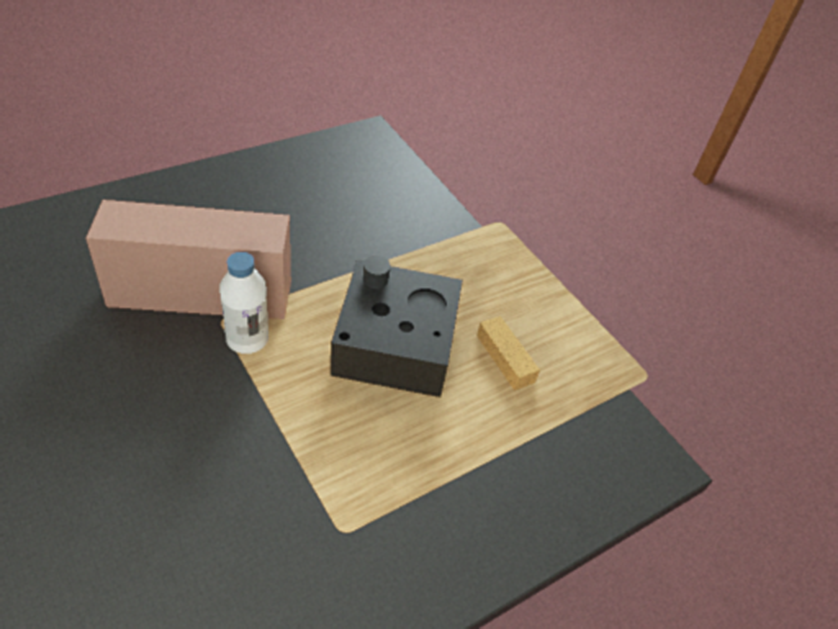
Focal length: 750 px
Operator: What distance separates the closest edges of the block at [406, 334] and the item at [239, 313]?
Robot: about 8.9 centimetres
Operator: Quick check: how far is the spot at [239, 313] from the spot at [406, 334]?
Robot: about 19.9 centimetres
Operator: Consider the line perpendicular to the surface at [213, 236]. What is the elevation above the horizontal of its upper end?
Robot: about 90°
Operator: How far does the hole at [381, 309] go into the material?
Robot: about 1.0 centimetres
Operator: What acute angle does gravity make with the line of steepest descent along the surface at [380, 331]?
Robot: about 90°
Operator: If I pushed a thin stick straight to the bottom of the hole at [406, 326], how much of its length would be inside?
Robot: about 0.8 centimetres
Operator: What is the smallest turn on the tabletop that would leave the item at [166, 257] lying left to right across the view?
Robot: about 0°
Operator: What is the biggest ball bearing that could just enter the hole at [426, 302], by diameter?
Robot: about 5.0 centimetres
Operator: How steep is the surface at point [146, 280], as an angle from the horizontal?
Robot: about 90°
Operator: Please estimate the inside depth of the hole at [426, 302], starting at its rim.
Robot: about 0.6 centimetres
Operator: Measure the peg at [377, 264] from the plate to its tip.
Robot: about 2.6 centimetres
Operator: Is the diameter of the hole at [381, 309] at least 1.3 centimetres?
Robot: yes
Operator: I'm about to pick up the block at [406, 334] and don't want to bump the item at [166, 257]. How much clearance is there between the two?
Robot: about 7.8 centimetres
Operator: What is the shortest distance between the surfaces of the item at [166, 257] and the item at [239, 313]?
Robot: about 0.7 centimetres
